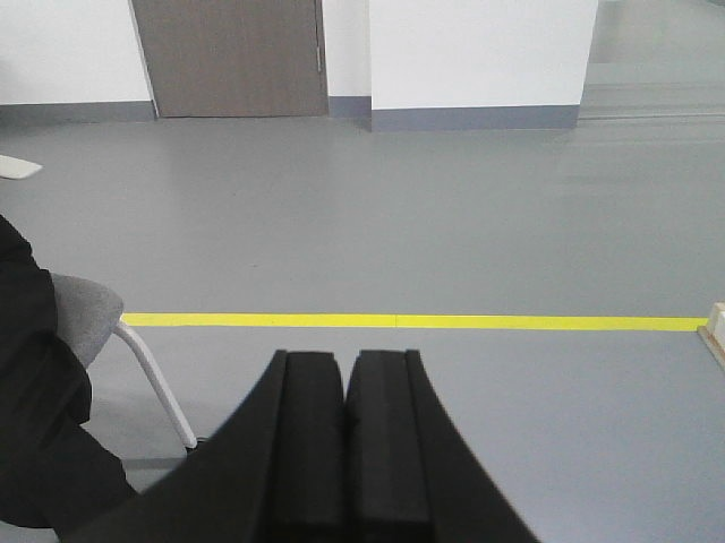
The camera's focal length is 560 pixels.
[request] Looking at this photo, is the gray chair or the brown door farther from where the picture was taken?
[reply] the brown door
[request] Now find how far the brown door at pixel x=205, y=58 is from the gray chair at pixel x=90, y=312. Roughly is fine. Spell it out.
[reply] two hundred twenty-one centimetres
